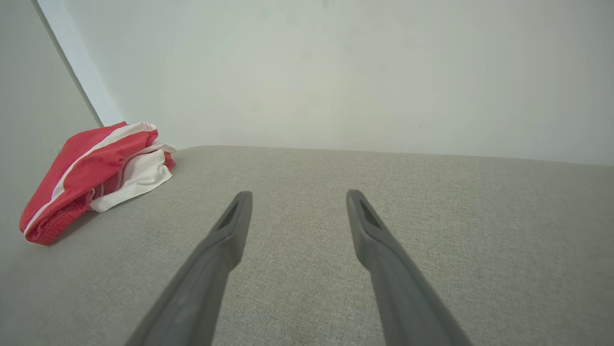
From where the picture was taken, the point at (x=62, y=330) is about 20.4 cm away.
From where the picture was taken, the point at (x=289, y=136) is about 65.2 cm away.
From where the picture was taken, the point at (x=432, y=66) is about 44.0 cm away.
From where the picture was taken, the point at (x=172, y=21) is about 62.1 cm away.
From where the picture was taken, the point at (x=455, y=212) is about 22.9 cm away.
